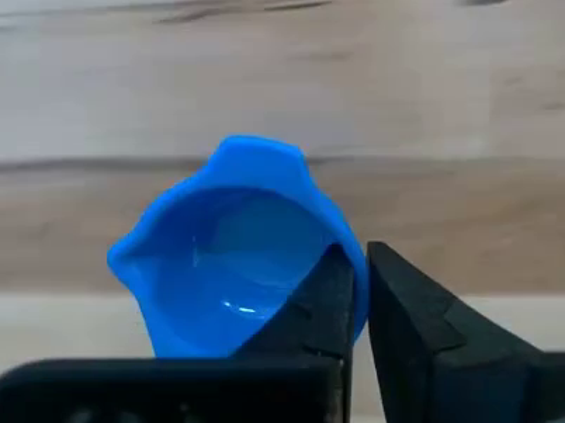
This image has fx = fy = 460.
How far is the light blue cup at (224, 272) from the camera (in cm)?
11.0
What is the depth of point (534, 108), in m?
0.111
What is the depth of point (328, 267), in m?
0.090
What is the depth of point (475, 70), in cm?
10.7
